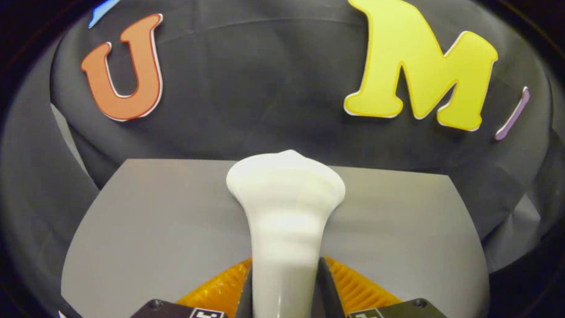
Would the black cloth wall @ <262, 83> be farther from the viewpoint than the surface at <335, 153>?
no
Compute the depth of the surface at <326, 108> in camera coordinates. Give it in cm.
34.9 cm
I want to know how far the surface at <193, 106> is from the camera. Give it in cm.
35.4 cm
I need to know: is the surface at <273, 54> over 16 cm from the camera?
yes
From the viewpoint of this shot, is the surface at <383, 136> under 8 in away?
no
